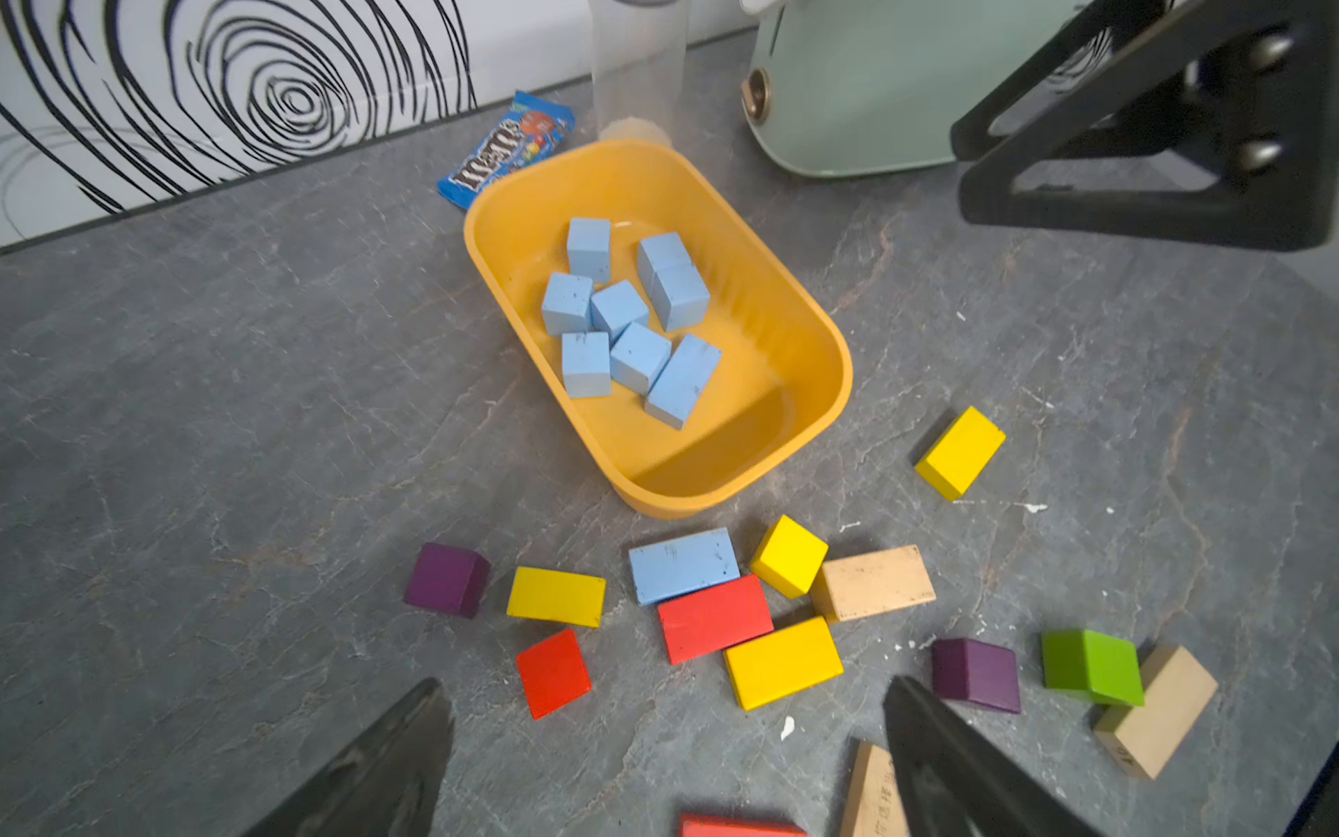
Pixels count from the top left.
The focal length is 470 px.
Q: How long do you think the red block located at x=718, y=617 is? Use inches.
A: 2.3
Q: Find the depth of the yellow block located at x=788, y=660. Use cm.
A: 25.3
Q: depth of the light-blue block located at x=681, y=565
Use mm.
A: 268
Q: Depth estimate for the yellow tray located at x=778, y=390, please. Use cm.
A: 33.4
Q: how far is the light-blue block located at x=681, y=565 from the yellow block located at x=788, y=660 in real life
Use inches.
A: 2.9
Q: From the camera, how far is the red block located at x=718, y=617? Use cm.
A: 25.8
